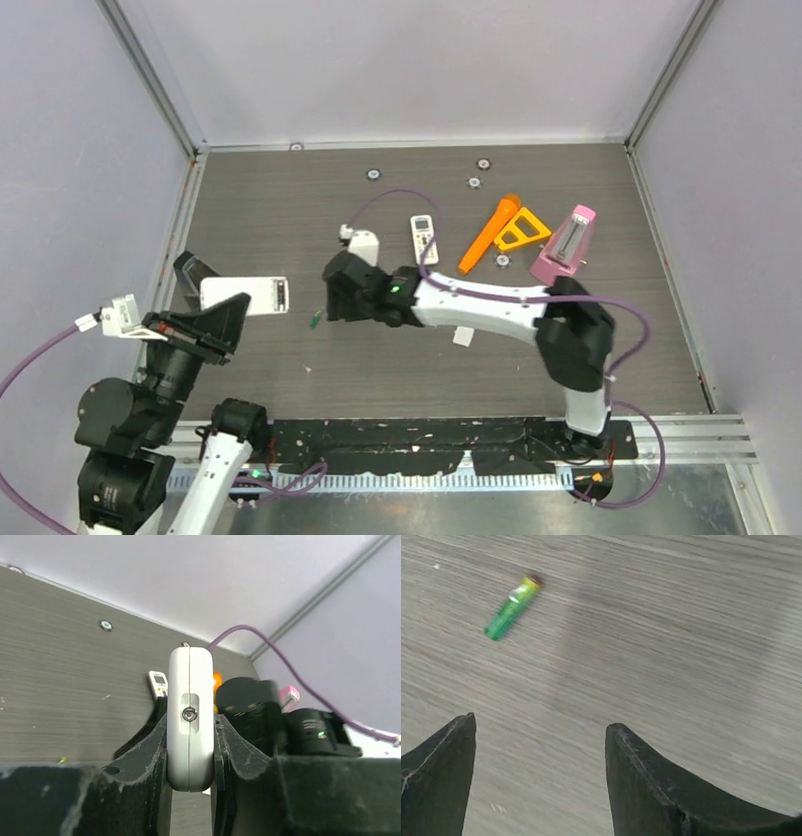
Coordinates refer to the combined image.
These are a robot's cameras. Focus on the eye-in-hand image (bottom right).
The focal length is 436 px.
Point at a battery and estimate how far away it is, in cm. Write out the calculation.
Location: (512, 608)
Edges: (488, 637), (538, 576)
Span in the image = sqrt((538 - 488)**2 + (637 - 576)**2) = 79 px
Physical span ~ 4.5 cm
Depth = focal length * physical span / span in the image = 436 * 4.5 / 79 = 24.8 cm
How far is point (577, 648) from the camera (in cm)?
24.4
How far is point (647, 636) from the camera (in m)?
0.229
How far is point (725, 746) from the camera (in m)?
0.224
